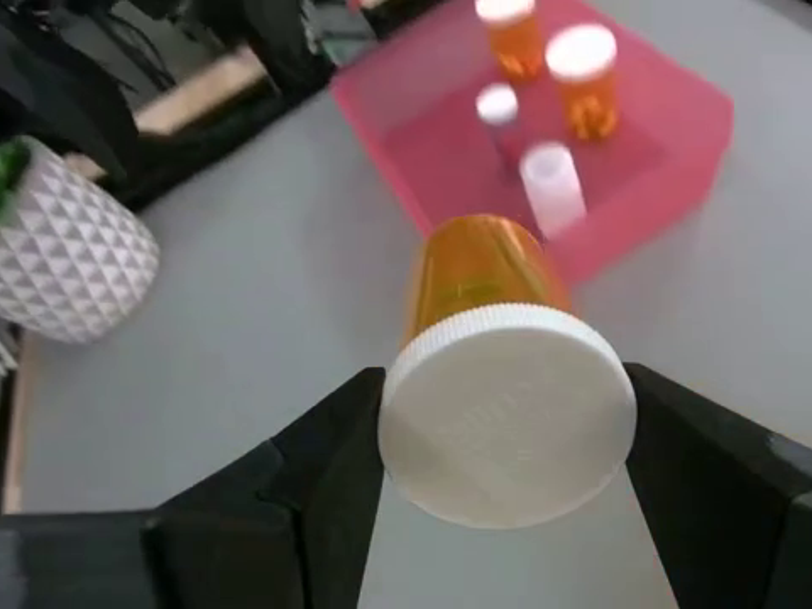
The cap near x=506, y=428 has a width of 4.3 centimeters.
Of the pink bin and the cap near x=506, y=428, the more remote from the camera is the pink bin.
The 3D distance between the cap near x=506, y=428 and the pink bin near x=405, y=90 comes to 42.4 centimeters.
